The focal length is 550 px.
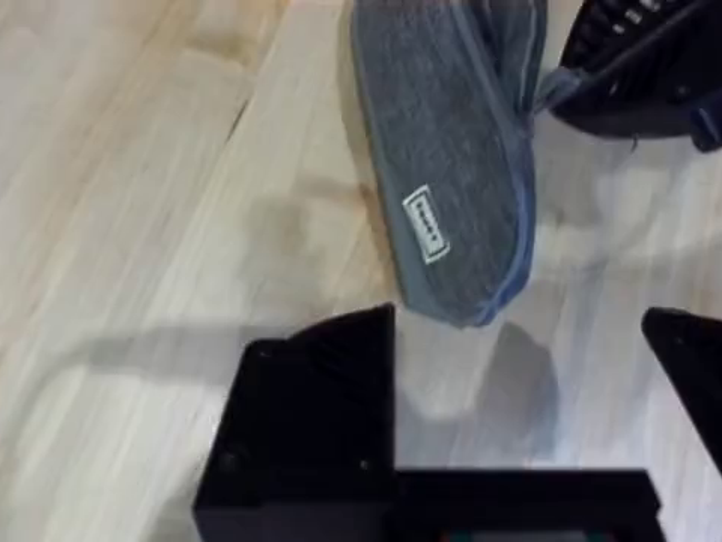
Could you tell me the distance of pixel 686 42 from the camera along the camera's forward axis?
16.6 centimetres

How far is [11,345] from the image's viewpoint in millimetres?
285

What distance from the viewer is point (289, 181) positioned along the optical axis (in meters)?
0.328

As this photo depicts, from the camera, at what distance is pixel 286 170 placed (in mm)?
329

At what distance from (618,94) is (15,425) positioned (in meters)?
0.305

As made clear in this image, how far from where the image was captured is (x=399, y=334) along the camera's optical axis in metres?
0.318

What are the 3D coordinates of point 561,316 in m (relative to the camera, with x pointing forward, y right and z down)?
(0.337, 0.127, 0.029)

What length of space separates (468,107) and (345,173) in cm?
9.8

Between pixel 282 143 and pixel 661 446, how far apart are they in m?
0.299

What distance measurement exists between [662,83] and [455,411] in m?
0.205

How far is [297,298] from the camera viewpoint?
31.3cm

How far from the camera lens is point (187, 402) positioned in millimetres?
291

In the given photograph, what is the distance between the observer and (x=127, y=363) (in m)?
0.291

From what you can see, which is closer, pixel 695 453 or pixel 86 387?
pixel 86 387

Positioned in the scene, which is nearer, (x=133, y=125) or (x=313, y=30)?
(x=133, y=125)

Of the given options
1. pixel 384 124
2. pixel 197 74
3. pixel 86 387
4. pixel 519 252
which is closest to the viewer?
pixel 519 252

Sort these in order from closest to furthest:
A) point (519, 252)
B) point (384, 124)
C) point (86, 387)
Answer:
point (519, 252) < point (86, 387) < point (384, 124)

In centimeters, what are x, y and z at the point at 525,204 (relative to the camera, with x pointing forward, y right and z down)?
(25.3, 7.7, -3.1)

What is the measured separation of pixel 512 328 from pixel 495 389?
0.038m

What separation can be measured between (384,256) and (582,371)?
0.468ft

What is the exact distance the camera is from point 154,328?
0.974ft

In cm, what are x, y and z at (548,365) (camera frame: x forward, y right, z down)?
(32.9, 11.5, 5.8)

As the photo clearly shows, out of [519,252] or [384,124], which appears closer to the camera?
[519,252]
